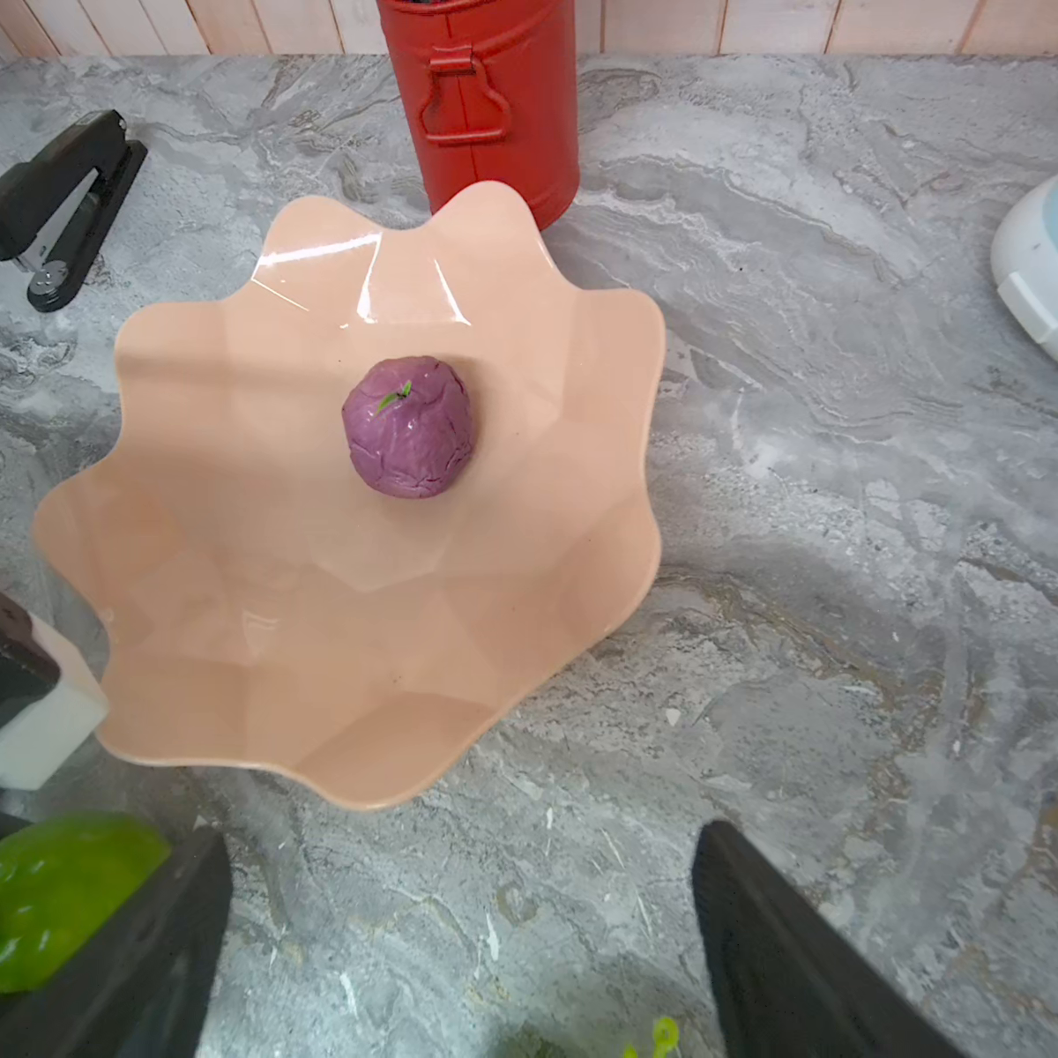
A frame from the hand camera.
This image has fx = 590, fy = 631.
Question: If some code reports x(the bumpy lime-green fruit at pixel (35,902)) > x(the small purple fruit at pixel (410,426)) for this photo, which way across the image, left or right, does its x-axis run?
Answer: left

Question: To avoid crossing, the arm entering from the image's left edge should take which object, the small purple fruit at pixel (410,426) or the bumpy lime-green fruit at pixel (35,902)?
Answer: the bumpy lime-green fruit

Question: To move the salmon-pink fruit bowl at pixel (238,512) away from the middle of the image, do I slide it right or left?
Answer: left

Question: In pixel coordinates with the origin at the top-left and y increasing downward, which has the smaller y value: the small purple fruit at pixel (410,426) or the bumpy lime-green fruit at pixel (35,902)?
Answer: the small purple fruit

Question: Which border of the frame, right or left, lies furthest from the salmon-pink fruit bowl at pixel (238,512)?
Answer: right

